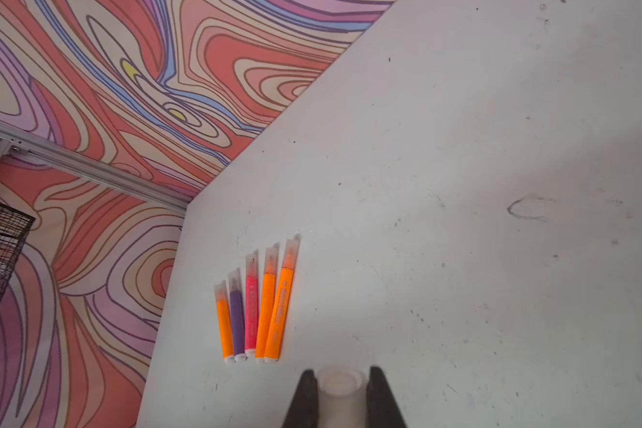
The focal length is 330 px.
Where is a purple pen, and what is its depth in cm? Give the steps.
Location: (235, 283)
Edge pixels: (234, 271), (239, 361)
Apparent size = √((239 − 234)² + (361 − 271)²) = 90 px
Physical size ≈ 13.3 cm
Distance = focal length × physical size ÷ apparent size = 330 × 13.3 ÷ 90 = 48.8 cm
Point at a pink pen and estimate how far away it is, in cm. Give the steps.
Location: (251, 313)
Edge pixels: (251, 358), (252, 253)
Apparent size = √((252 − 251)² + (358 − 253)²) = 105 px
Physical size ≈ 13.5 cm
Distance = focal length × physical size ÷ apparent size = 330 × 13.5 ÷ 105 = 42.4 cm
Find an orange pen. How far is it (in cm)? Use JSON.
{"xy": [280, 309], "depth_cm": 38.0}
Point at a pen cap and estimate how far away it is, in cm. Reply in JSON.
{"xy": [293, 243], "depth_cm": 41.1}
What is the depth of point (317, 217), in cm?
40.3
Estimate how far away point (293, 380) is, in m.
0.336
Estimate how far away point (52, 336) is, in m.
0.617
